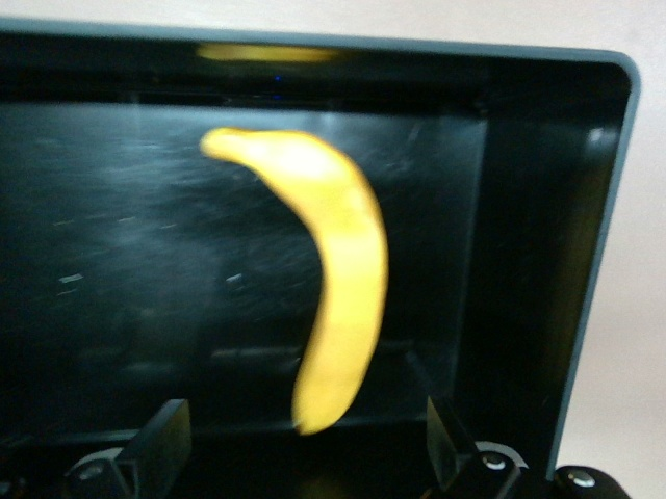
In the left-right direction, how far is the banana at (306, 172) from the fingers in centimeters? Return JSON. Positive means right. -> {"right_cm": -0.5}
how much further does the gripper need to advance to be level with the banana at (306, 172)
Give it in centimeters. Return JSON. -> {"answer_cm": 4.8}
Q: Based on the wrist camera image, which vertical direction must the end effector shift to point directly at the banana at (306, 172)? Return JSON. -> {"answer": "up"}
